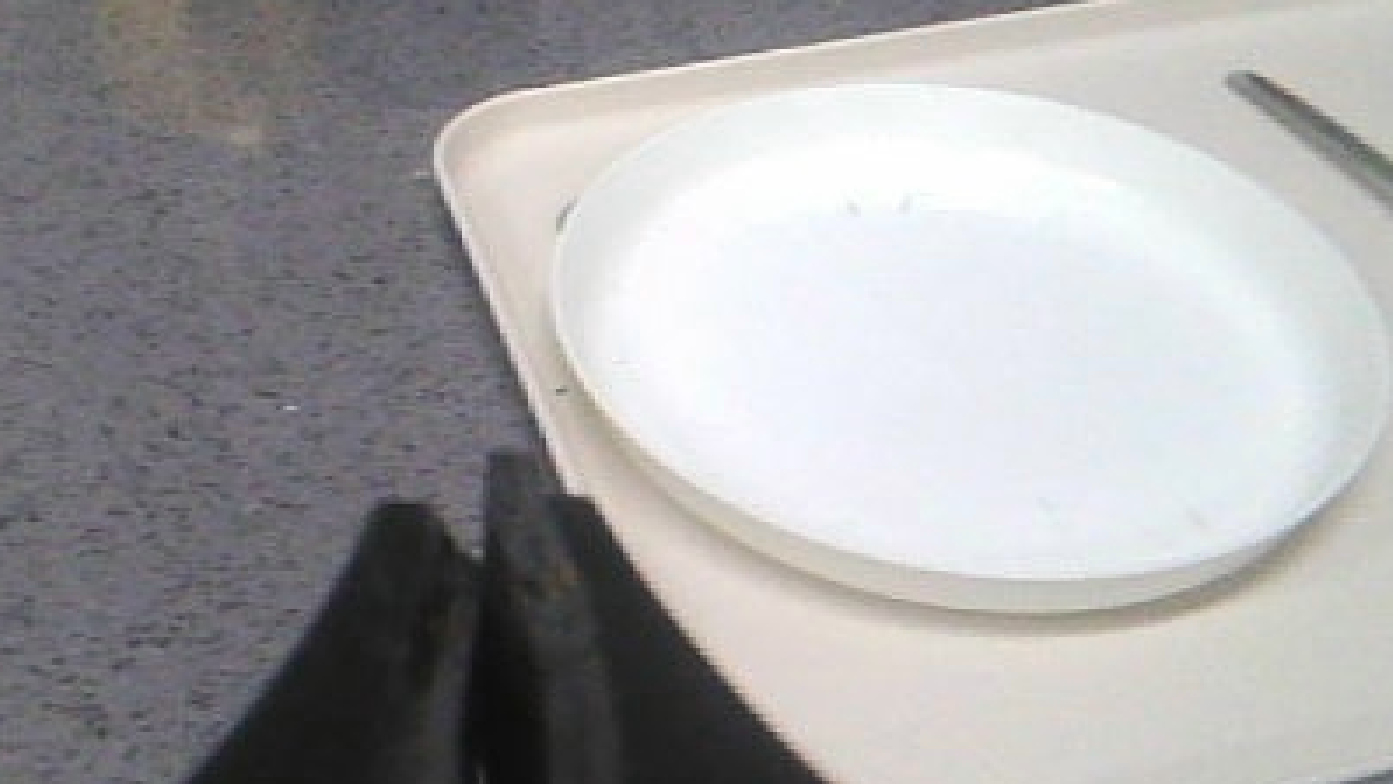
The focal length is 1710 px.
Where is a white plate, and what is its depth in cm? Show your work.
Location: (999, 344)
Edges: (559, 256), (1372, 437)
Span in pixels = sqrt((1372 - 559)^2 + (437 - 256)^2) = 833 px
True span: about 18.2 cm
Depth = focal length * true span / span in pixels = 1710 * 18.2 / 833 = 37.4 cm
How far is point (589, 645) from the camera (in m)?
0.10
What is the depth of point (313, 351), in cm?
42.1
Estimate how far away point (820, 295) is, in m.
0.43
